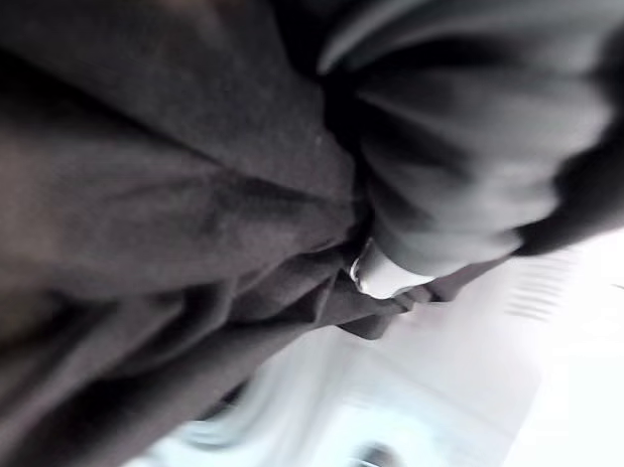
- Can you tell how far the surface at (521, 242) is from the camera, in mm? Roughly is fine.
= 94
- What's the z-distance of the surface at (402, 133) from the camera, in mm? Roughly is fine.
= 78
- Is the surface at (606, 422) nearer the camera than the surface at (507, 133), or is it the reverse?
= surface at (507, 133)
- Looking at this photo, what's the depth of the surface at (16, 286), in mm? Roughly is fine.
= 67
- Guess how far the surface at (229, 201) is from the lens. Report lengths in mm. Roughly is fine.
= 88
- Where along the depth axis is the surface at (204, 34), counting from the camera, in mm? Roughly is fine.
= 66
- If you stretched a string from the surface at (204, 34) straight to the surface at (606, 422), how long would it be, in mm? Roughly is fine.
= 313
